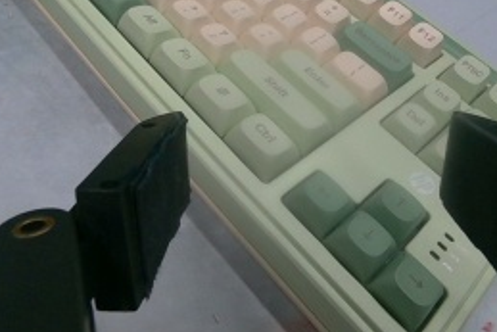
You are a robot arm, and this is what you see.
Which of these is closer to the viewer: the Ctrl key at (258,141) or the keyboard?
The Ctrl key, by the look of it.
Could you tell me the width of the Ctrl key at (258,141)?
I'd say 0.9 inches.
